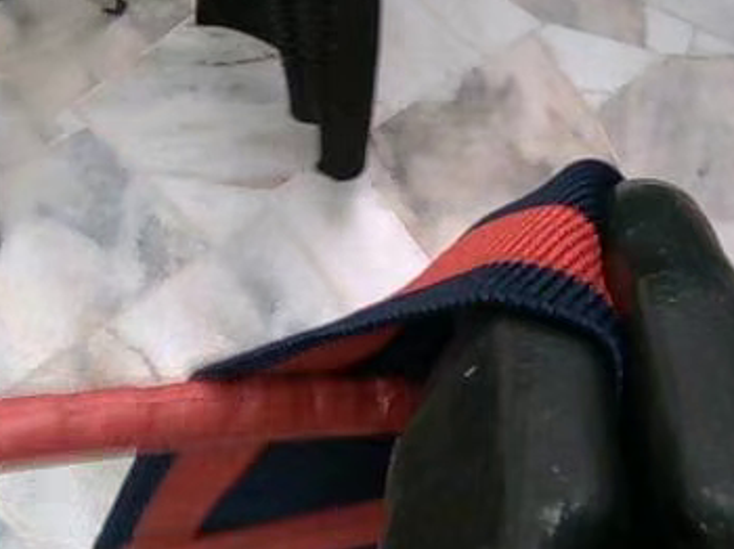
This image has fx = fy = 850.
depth of the surface at [577, 55] = 48 inches
distance between the surface at [296, 223] and the surface at [214, 346] = 7 inches
the surface at [686, 130] camera range = 45 inches
